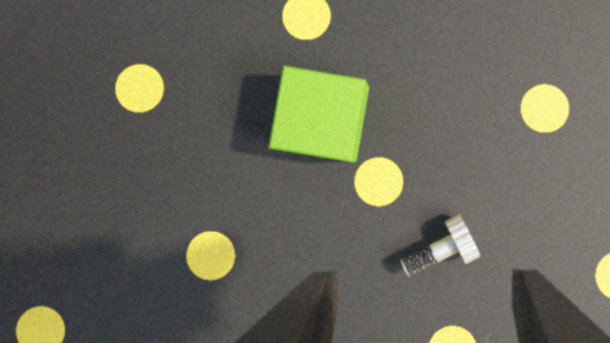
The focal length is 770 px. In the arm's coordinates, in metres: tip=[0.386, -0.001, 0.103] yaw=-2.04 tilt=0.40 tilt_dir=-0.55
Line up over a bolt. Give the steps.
Bolt: pixel (444, 248)
Where the gripper would land: (416, 232)
Offset right in the image ≈ 0.008 m
Offset up in the image ≈ -0.005 m
Image right, in the arm's axes = (cos(yaw), sin(yaw)) = (cos(-2.04), sin(-2.04)) = (-0.452, -0.892)
Image up, in the arm's axes = (-sin(yaw), cos(yaw)) = (0.892, -0.452)
Move = offset right · image right + offset up · image up = 0.008 · (-0.452, -0.892) + (-0.005) · (0.892, -0.452) = (-0.008, -0.005) m
New position = tip + move = (0.386, -0.001) + (-0.008, -0.005) = (0.378, -0.006) m
Length of the move = √((-0.008)² + (-0.005)²) = 0.009 m
Already lined up (within 0.02 m)? 0.009 < 0.02, so yes
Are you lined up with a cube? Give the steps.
Cube: pixel (319, 114)
Where the gripper would land: (416, 232)
Offset right in the image ≈ -0.028 m
Offset up in the image ≈ 0.036 m
Image right, in the arm's axes = (cos(yaw), sin(yaw)) = (cos(-2.04), sin(-2.04)) = (-0.452, -0.892)
Image up, in the arm's axes = (-sin(yaw), cos(yaw)) = (0.892, -0.452)
Move = offset right · image right + offset up · image up = -0.028 · (-0.452, -0.892) + 0.036 · (0.892, -0.452) = (0.045, 0.009) m
New position = tip + move = (0.386, -0.001) + (0.045, 0.009) = (0.431, 0.008) m
Length of the move = √(0.045² + 0.009²) = 0.046 m
Lined up (within 0.02 m)? 0.046 ≥ 0.02, so no
